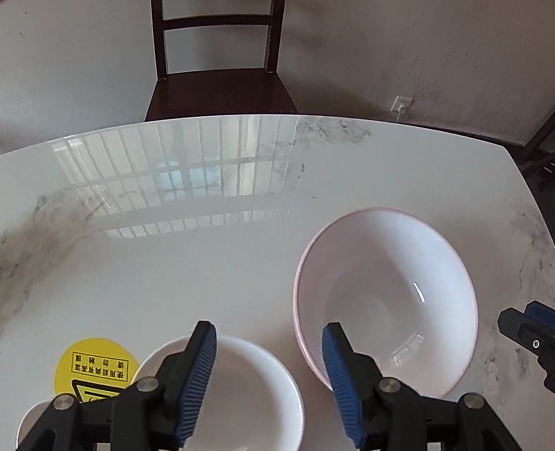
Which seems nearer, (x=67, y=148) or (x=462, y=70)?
(x=67, y=148)

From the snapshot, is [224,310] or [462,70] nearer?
[224,310]

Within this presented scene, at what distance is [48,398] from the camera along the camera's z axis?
174 mm

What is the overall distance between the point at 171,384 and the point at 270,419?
6.70 inches

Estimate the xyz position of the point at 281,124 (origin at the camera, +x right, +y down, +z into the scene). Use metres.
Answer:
(0.006, -0.137, 0.380)

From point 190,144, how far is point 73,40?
2.367 ft

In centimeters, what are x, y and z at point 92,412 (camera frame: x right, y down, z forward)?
(-5.3, 5.3, 5.9)

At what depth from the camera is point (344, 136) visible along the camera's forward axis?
38.5 cm

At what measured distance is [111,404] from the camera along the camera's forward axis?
6.4 cm

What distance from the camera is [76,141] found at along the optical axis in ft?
1.080

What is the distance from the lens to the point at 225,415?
20.0 cm

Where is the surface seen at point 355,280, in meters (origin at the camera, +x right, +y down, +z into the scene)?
(0.070, 0.049, 0.253)

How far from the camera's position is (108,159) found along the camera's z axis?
0.319 m

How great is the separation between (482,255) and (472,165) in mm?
179

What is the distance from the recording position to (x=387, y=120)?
47.48 inches

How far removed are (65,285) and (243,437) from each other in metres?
0.224

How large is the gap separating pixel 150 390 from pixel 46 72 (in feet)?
3.467

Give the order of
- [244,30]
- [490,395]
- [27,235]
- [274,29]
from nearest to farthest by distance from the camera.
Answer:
[490,395]
[27,235]
[274,29]
[244,30]

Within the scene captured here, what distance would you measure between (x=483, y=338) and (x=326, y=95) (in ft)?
3.287

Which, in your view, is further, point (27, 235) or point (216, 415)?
point (27, 235)

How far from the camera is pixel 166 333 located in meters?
0.230

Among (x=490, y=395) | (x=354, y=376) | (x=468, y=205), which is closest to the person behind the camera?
(x=354, y=376)

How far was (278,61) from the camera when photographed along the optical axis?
2.882 ft
